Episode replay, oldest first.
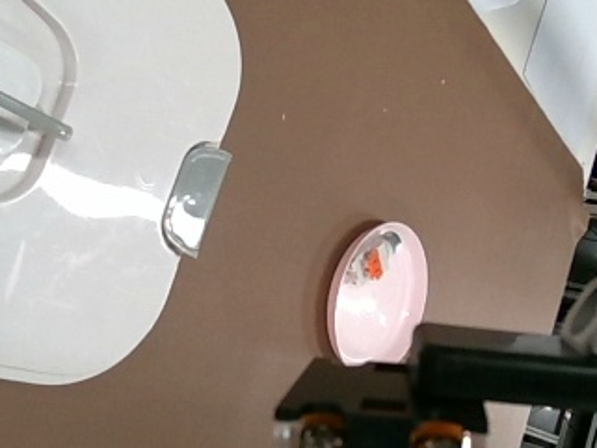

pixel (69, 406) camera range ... 55.0 centimetres
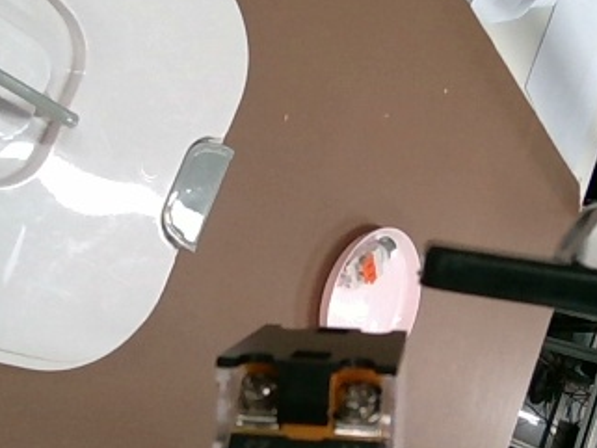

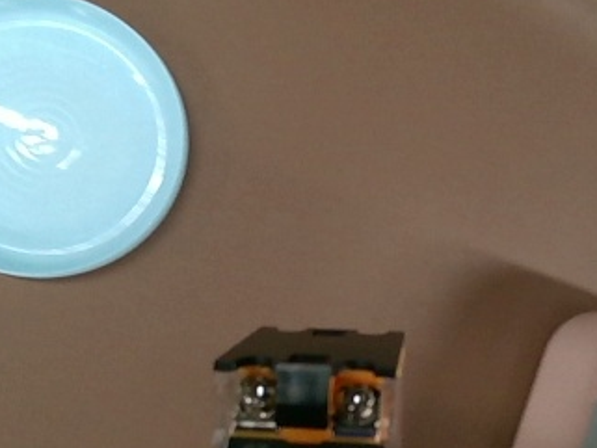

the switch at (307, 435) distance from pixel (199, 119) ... 41.9 centimetres
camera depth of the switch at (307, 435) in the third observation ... 12.6 centimetres
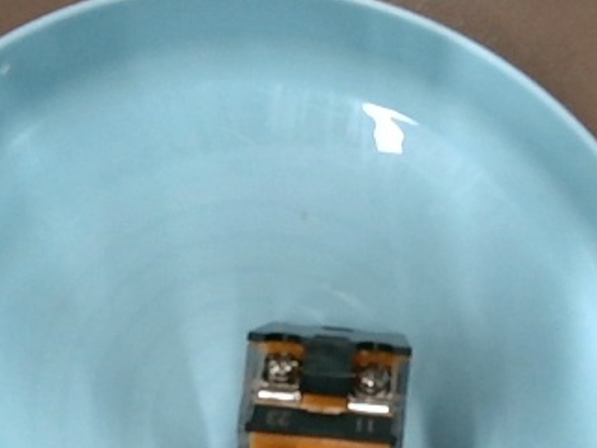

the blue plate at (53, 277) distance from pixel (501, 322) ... 9.6 centimetres
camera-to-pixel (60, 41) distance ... 14.2 centimetres
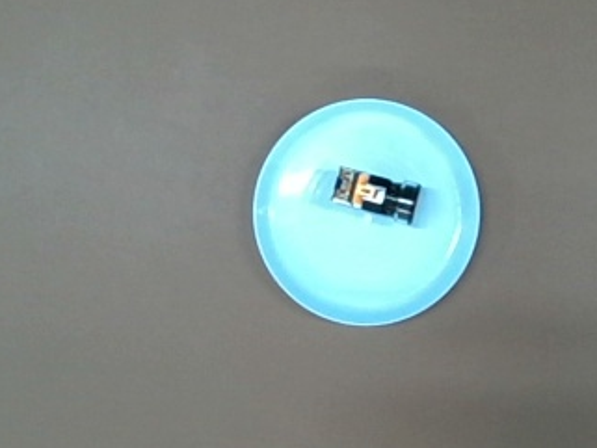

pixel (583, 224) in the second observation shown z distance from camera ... 14.9 centimetres
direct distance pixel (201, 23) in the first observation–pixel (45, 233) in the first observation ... 14.2 centimetres
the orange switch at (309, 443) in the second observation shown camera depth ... 12.4 centimetres
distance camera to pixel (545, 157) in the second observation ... 117.0 centimetres
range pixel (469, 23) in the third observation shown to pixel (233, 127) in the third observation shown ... 20.3 centimetres
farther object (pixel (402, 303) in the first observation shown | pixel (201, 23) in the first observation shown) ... Pixel (402, 303) in the first observation shown
